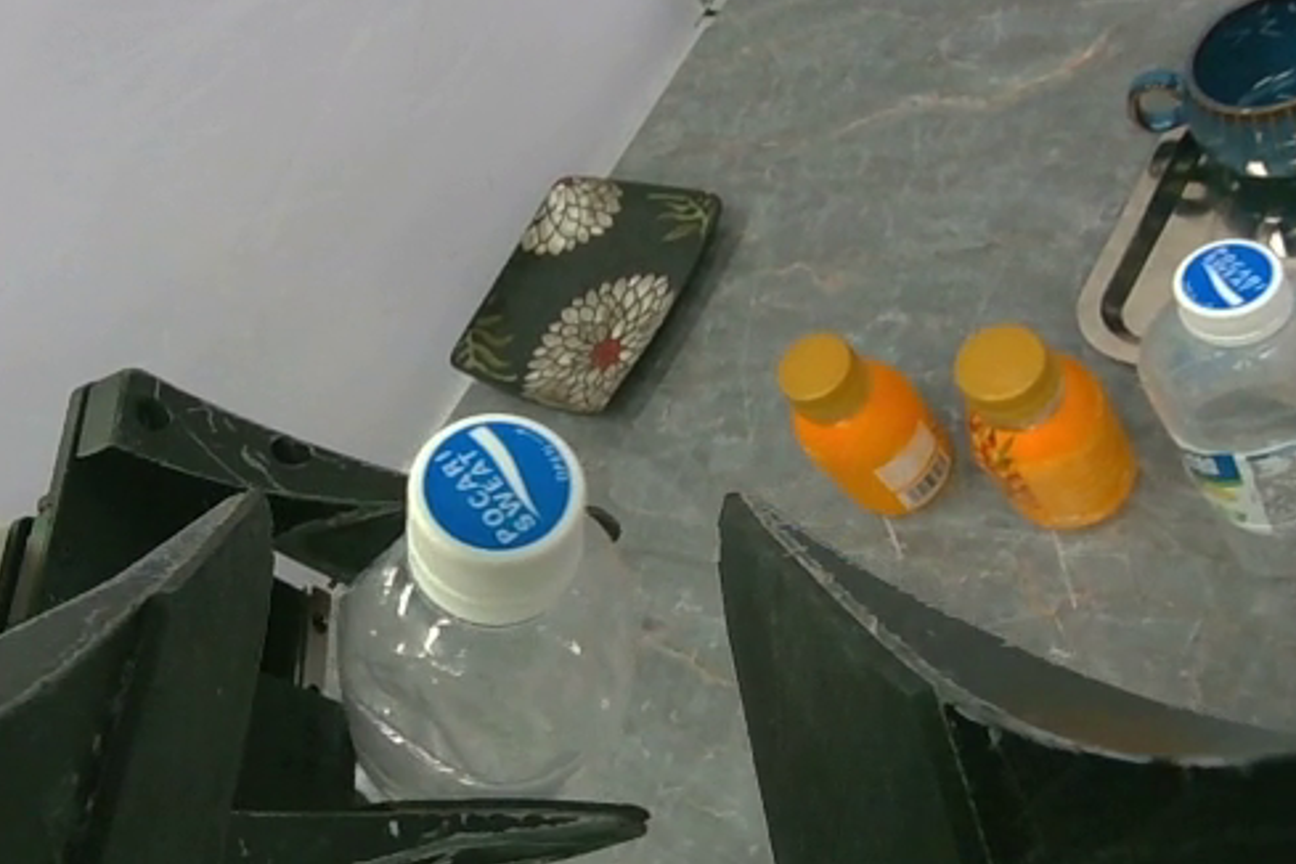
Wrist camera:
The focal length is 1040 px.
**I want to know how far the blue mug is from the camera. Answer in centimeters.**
Approximately 53.2 centimeters.

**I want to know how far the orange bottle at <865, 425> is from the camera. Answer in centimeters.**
Approximately 50.9 centimeters.

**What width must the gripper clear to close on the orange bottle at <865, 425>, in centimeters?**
Approximately 6.1 centimeters.

